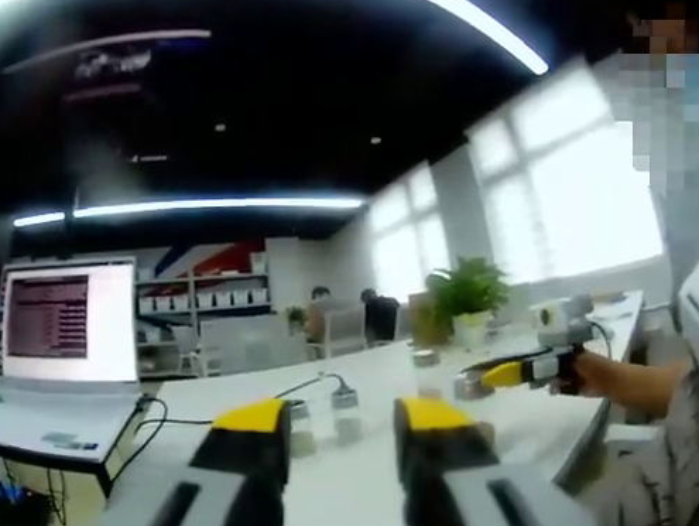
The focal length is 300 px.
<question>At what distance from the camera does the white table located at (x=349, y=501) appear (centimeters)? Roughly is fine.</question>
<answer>26</answer>
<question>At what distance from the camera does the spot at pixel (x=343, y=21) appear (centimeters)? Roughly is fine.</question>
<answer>168</answer>
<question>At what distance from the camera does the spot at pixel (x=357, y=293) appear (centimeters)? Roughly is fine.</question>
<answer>528</answer>
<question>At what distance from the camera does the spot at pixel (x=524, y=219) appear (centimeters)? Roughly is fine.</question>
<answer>243</answer>
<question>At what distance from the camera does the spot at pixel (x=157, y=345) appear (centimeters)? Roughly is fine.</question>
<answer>412</answer>
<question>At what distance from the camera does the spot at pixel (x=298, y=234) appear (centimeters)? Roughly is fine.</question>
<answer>581</answer>
